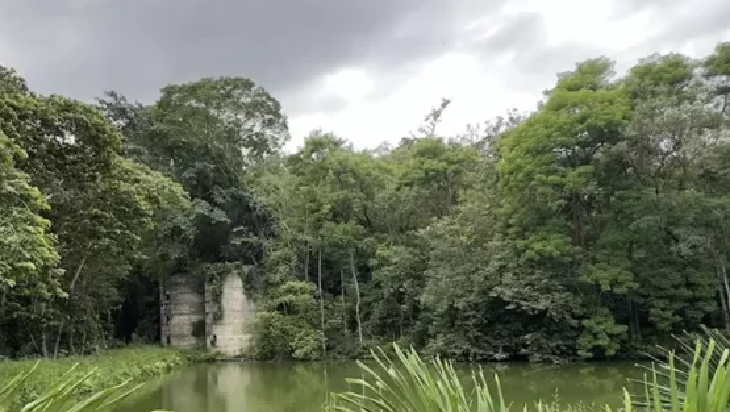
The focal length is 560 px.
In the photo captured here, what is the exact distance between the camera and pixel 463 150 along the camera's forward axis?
14.5 metres

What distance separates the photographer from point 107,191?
10.0 metres

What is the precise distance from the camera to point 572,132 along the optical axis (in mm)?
11132

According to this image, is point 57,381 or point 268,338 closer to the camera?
point 57,381

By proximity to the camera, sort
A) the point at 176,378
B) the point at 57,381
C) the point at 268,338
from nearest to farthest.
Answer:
the point at 57,381 → the point at 176,378 → the point at 268,338

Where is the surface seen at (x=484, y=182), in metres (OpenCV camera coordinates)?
(2.41, -0.45, 13.05)

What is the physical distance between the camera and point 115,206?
10303mm

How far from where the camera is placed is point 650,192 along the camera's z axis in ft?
36.6

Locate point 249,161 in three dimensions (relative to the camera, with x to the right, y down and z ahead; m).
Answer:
(-3.28, -1.24, 15.65)

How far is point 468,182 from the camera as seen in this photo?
13.9 m

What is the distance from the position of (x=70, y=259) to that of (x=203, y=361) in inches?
185

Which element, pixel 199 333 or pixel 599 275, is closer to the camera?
pixel 599 275

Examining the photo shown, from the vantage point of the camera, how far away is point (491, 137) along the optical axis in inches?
624

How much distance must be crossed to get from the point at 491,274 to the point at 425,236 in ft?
5.74

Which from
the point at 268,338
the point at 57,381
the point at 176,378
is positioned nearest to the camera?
the point at 57,381

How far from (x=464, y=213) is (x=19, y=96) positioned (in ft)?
29.6

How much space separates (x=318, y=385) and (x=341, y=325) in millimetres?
4132

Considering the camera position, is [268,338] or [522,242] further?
[268,338]

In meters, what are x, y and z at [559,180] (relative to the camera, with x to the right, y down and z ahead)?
(3.27, -0.37, 11.04)

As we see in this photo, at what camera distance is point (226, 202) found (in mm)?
14840

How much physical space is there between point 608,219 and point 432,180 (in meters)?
3.90

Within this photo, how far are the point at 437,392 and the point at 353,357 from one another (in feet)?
42.4

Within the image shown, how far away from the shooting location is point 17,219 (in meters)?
6.84
